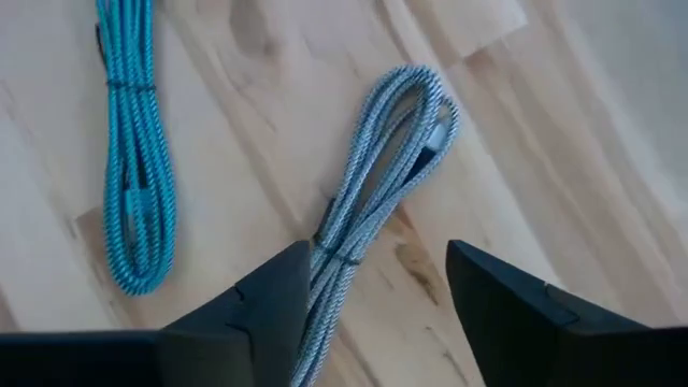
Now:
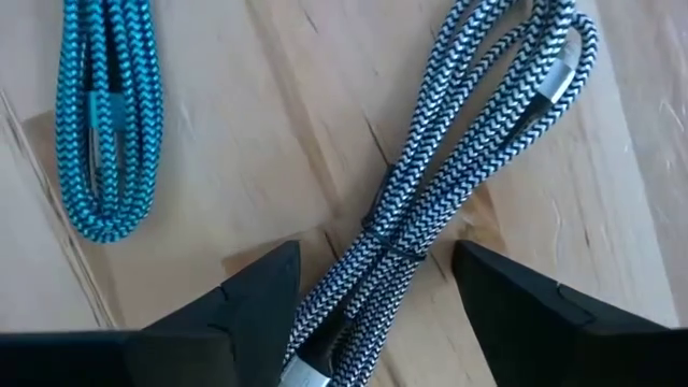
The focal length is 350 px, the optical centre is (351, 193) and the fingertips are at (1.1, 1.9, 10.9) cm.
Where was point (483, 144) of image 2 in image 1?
[393, 177]
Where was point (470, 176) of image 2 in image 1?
[387, 200]
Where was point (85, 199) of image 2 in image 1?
[126, 264]
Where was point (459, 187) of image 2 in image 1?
[380, 208]
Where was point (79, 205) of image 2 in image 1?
[121, 270]
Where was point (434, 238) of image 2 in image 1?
[364, 248]
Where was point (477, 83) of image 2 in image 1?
[386, 143]
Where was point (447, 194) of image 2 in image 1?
[373, 213]
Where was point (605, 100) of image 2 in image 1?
[474, 147]
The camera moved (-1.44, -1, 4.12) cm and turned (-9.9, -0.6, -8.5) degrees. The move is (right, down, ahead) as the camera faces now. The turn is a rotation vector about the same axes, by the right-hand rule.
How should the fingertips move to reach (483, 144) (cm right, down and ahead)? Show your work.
Match in image 1: (393, 177)
Lens distortion: small
Without the rotation = (393, 177) rotated by (9.9, 0.6, 8.5) degrees = (404, 122)
Disparity in x = 404 - 483 = -79 px
Pixels from centre = 404 - 351 = 53 px
Depth = (focal length * move right - pixels from centre * move ahead) / disparity = (350 * (-1.44) - 53 * 4.12) / (-79) = (-504 - 218.36) / (-79) = -722.36 / (-79) = 9.1 cm
Right of the camera = (x - centre x) * depth / focal length = (483 - 351) * 9.1 / 350 = 3.4 cm
Down from the camera = (y - centre y) * depth / focal length = (144 - 193) * 9.1 / 350 = -1.3 cm
Offset = (right, down, depth) - fingertips = (3.4, -1.3, 9.1) - (1.1, 1.9, 10.9) = (2.3, -3.2, -1.8) cm
Between the fingers? no
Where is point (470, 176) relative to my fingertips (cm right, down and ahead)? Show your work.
Match in image 1: (387, 200)
Lens distortion: small
Without the rotation = (387, 200) rotated by (9.9, 0.6, 8.5) degrees = (394, 145)
Disparity in x = 394 - 470 = -76 px
Pixels from centre = 394 - 351 = 43 px
Depth = (focal length * move right - pixels from centre * move ahead) / disparity = (350 * (-1.44) - 43 * 4.12) / (-76) = (-504 - 177.16) / (-76) = -681.16 / (-76) = 9.0 cm
Right of the camera = (x - centre x) * depth / focal length = (470 - 351) * 9.0 / 350 = 3.1 cm
Down from the camera = (y - centre y) * depth / focal length = (176 - 193) * 9.0 / 350 = -0.4 cm
Offset = (right, down, depth) - fingertips = (3.1, -0.4, 9.0) - (1.1, 1.9, 10.9) = (2.0, -2.3, -1.9) cm
Between the fingers? no
